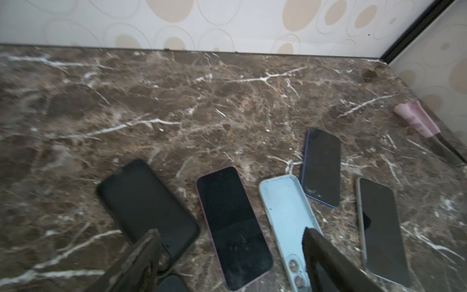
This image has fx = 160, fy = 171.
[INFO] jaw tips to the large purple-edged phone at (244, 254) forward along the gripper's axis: 7.5 cm
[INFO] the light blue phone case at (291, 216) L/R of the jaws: right
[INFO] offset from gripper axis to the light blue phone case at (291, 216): 9.8 cm right, 12.4 cm down
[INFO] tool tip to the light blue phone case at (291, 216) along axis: 12.5 cm
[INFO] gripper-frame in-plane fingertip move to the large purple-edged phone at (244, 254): 1.9 cm right, 13.5 cm down
